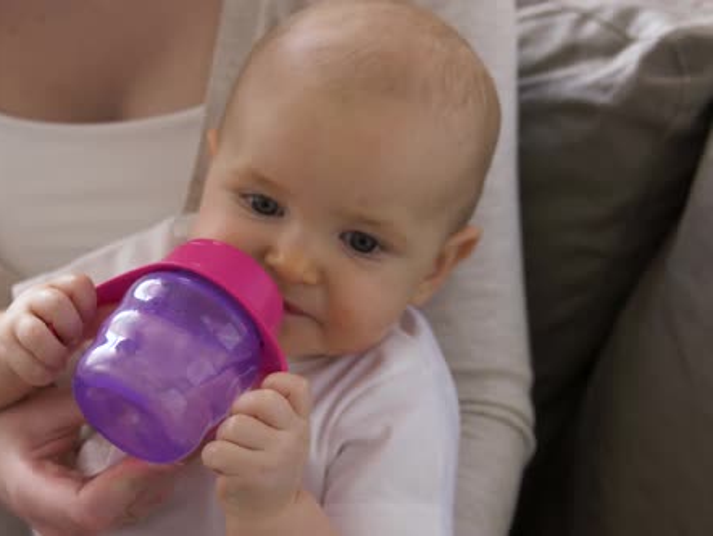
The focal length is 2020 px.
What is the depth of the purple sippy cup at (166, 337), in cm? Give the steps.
Edge pixels: (183, 242), (183, 460)
True size ≈ 8.2 cm
Size in pixels = 460 − 242 = 218 px
Distance from the camera = focal length × true size / size in pixels = 2020 × 8.2 / 218 = 76.0 cm
